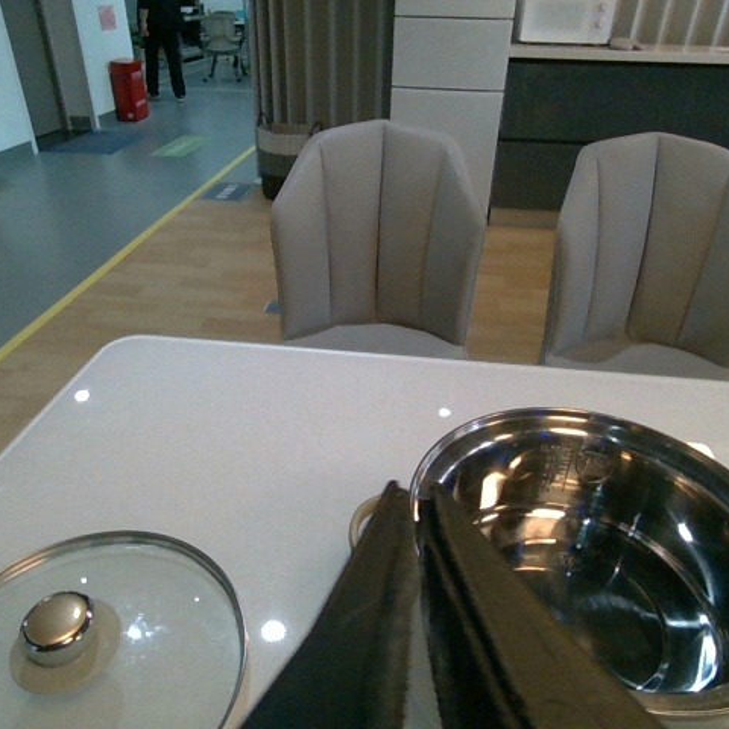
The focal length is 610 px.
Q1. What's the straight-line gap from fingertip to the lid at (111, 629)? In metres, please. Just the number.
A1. 0.405

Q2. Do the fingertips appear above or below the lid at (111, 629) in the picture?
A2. above

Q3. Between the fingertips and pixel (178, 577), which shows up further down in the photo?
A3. pixel (178, 577)

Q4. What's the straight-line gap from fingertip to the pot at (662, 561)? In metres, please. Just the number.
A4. 0.417

